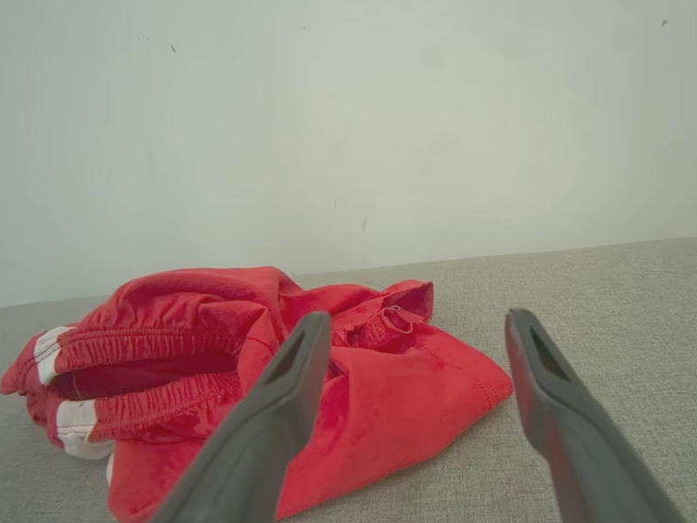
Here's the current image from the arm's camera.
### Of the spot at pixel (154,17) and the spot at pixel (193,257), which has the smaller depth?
the spot at pixel (154,17)

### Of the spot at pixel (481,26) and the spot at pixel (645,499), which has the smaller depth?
the spot at pixel (645,499)

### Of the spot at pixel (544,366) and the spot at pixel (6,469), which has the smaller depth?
the spot at pixel (544,366)

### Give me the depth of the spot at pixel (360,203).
~60.9 centimetres

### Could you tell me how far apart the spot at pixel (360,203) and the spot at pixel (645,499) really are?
~56.7 centimetres

